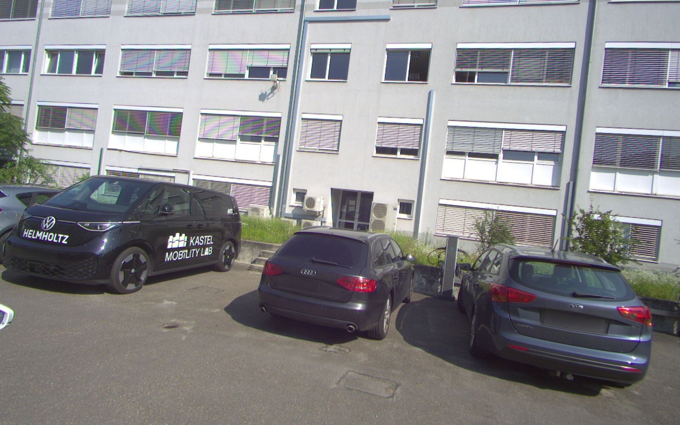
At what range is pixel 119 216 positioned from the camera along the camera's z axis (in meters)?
5.39

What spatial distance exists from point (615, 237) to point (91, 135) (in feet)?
77.4

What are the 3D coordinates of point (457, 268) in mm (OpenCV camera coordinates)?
(2709, 1043, 8202)

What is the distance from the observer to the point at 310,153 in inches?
607

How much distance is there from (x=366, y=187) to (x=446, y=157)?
11.3 feet

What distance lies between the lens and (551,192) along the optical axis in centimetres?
1312

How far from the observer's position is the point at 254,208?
51.0ft

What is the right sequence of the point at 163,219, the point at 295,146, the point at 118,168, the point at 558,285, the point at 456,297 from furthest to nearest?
the point at 118,168 → the point at 295,146 → the point at 456,297 → the point at 163,219 → the point at 558,285

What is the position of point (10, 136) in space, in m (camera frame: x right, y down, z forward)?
(-15.53, -3.85, 16.37)

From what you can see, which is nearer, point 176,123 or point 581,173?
point 581,173

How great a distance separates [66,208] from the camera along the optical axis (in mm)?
5561

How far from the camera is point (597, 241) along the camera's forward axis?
10.6 metres

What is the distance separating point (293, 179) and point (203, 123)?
215 inches

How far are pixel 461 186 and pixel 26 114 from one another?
77.2 ft

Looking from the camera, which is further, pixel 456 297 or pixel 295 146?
pixel 295 146

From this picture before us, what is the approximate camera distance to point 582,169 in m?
12.9

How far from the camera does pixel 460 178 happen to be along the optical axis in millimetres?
14015

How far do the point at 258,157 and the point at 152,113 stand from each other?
6319mm

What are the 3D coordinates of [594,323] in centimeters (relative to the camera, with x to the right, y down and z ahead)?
(265, 102, 366)

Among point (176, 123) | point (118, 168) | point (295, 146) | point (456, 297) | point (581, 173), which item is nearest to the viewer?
point (456, 297)

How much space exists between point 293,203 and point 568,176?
11.0m

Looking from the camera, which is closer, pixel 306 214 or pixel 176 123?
pixel 306 214

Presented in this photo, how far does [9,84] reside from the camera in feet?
65.6
